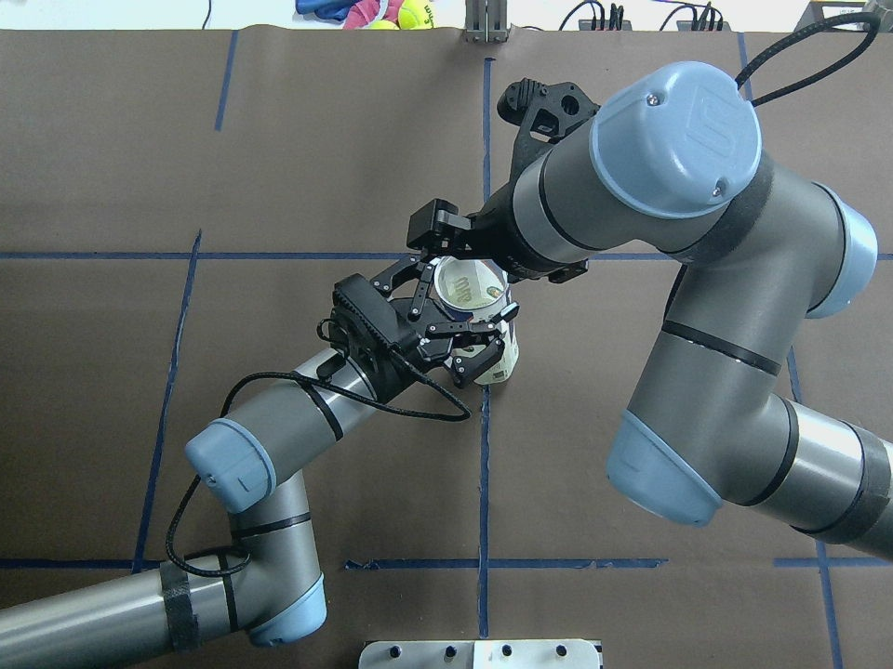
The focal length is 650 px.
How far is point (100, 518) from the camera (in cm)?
76.6
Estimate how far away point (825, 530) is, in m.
0.408
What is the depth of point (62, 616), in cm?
53.0
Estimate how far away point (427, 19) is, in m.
1.116
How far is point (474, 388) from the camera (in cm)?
82.7
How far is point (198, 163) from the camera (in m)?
0.943
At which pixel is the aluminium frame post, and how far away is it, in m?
(486, 20), 0.992 m
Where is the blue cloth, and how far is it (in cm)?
(339, 10), 117.0 cm
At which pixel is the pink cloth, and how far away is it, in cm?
(362, 14), 116.1 cm
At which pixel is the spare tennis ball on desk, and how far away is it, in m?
(413, 14), 1.114 m
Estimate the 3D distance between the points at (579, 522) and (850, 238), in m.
0.496
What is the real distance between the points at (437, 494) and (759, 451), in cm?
47.8
